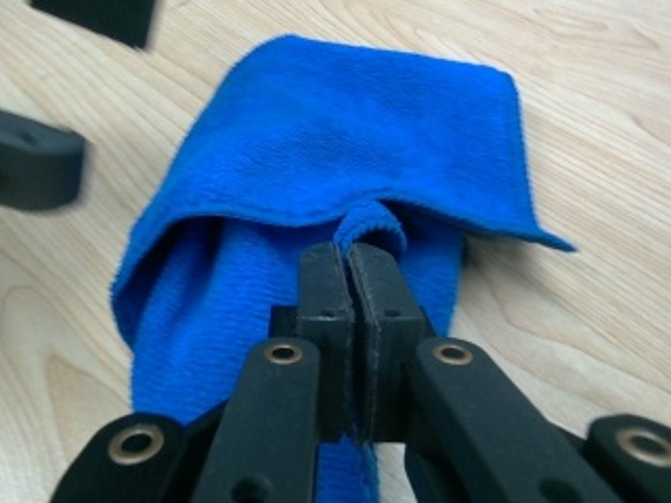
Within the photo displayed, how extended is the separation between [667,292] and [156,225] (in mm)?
154

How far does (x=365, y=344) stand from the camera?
7.8 centimetres

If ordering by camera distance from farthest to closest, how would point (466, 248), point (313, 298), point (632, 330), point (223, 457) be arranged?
1. point (466, 248)
2. point (632, 330)
3. point (313, 298)
4. point (223, 457)

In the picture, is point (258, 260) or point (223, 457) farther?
point (258, 260)

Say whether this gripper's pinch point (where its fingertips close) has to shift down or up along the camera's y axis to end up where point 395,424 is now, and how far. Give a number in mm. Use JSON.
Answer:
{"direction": "down", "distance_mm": 22}

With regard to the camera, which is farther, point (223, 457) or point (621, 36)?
point (621, 36)

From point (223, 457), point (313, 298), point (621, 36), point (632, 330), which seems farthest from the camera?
point (621, 36)

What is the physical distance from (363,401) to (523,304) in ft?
0.309

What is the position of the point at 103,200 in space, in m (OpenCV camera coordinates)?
(-0.106, -0.023, 0.201)

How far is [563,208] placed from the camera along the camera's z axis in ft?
0.566

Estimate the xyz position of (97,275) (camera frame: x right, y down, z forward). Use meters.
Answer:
(-0.096, 0.010, 0.177)

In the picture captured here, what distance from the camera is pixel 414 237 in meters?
0.143

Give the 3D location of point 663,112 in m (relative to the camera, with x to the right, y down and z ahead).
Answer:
(0.134, -0.057, 0.195)

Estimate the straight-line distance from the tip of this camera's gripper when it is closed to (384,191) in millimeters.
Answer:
34

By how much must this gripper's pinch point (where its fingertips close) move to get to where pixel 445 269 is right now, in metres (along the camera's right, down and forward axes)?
(0.033, -0.001, 0.029)

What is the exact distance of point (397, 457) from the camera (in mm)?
119

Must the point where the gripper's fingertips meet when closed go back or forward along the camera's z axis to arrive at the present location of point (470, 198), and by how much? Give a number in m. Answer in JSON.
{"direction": "forward", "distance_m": 0.043}

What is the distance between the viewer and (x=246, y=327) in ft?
0.319

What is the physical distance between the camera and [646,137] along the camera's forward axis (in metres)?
0.188

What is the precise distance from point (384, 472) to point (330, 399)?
0.200ft

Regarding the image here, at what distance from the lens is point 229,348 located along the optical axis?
0.094 m

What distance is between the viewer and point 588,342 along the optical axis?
14.4cm

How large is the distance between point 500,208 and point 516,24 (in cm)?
13.7

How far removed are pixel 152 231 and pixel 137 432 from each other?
0.054 m

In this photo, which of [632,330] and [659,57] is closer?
[632,330]

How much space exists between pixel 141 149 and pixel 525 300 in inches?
7.18

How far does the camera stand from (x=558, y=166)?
18.4 centimetres
